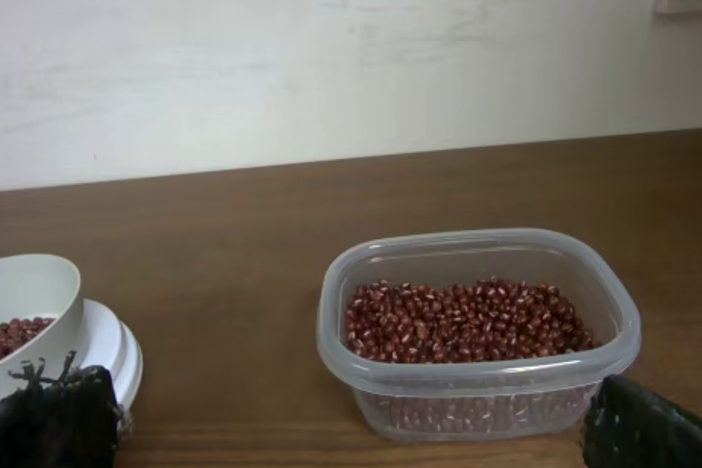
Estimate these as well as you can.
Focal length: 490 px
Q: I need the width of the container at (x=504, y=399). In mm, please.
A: 154 mm, roughly.
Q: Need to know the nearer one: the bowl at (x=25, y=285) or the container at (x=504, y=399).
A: The container sits closer.
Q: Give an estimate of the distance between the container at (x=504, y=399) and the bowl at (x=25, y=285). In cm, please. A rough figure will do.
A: It comes to 31 cm.
